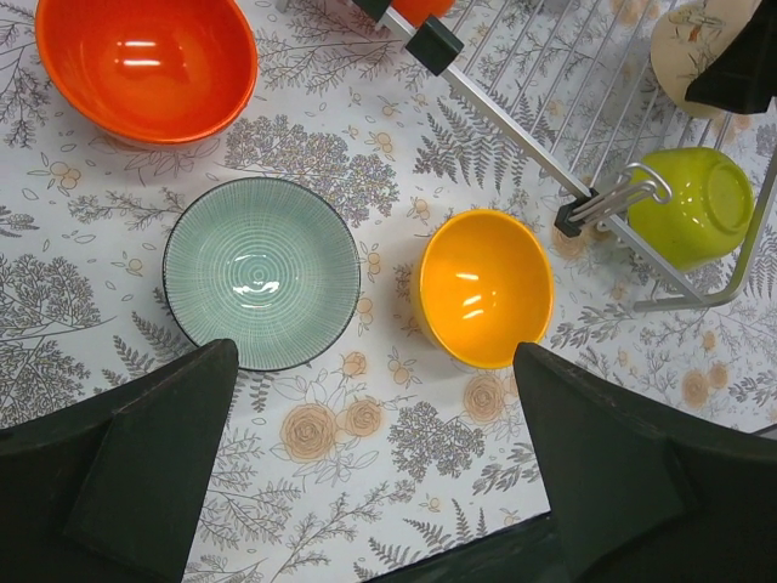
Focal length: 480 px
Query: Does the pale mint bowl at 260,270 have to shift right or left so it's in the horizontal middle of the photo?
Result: right
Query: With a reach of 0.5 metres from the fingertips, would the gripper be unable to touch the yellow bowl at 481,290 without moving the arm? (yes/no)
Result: no
